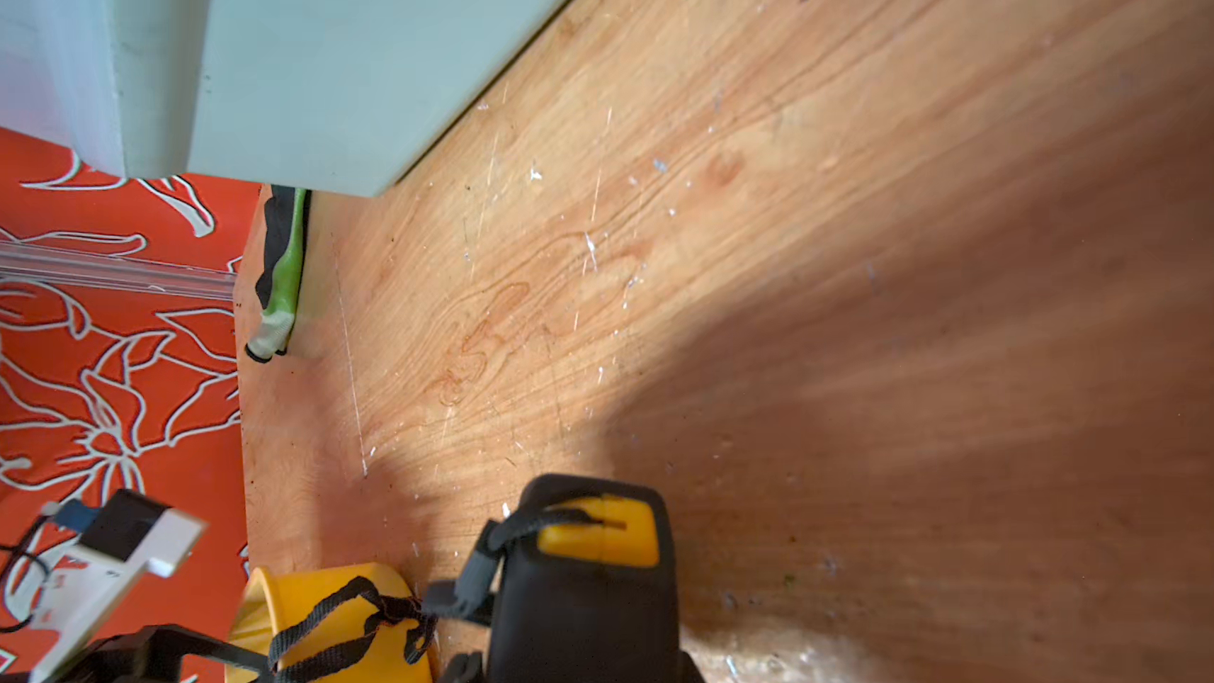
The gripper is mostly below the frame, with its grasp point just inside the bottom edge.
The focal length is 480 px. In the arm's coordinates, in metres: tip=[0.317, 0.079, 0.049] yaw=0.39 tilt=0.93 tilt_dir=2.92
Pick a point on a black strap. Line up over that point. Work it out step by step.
Black strap: pixel (396, 611)
Where the gripper would land: (699, 626)
Gap right in the image ≈ -0.160 m
Gap up in the image ≈ -0.038 m (measured parallel to the ground, though from here the point appears above the landing spot)
Image right, in the arm's axes = (cos(yaw), sin(yaw)) = (cos(0.39), sin(0.39)) = (0.925, 0.380)
Image up, in the arm's axes = (-sin(yaw), cos(yaw)) = (-0.380, 0.925)
Move = gap right × image right + gap up × image up = -0.160 × (0.925, 0.380) + (-0.038) × (-0.380, 0.925) = (-0.134, -0.096) m
New position = tip + move = (0.317, 0.079) + (-0.134, -0.096) = (0.183, -0.017) m
Length of the move = √((-0.134)² + (-0.096)²) = 0.165 m
Lined up to begin with (within 0.02 m)? 0.165 ≥ 0.02, so no
